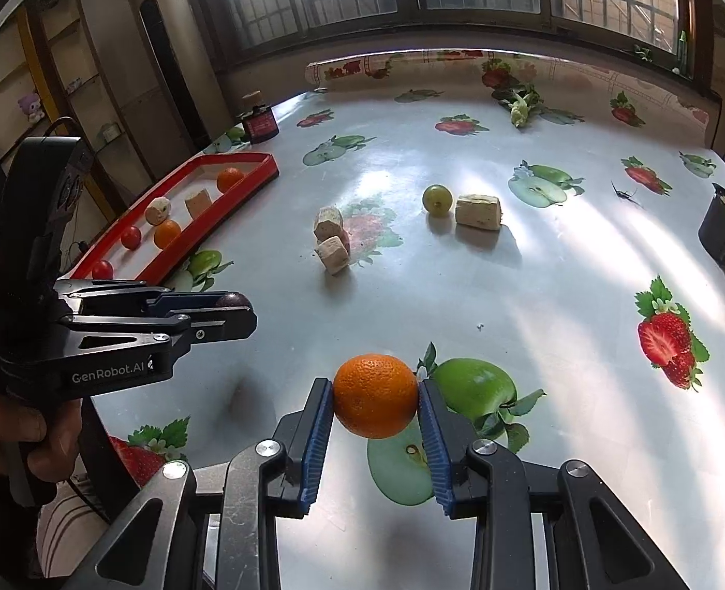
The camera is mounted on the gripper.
[request] the depth at the spot at pixel (206, 142)? Report lengths in millimeters. A rough figure will do.
[reply] roughly 1748 mm
[request] How far does the spot at pixel (133, 144) sit from the spot at pixel (333, 478)? Report lengths in millimeters. A rough figure will do.
[reply] roughly 2285 mm
[request] Which is farther away in this picture, the spot at pixel (390, 530) or the spot at pixel (450, 179)?
[reply] the spot at pixel (450, 179)
[request] Measure the straight-line distance from the spot at pixel (390, 530) to the spot at pixel (606, 120). Report lengths in millimeters. A rough figure will do.
[reply] roughly 641 mm
[request] What distance separates the spot at pixel (333, 478) from the camera? Report lengths in millimeters. A rough figure will do.
[reply] roughly 147 mm
[request] Is the spot at pixel (133, 144) further away from the camera than the spot at pixel (583, 180)? True or false?
[reply] true
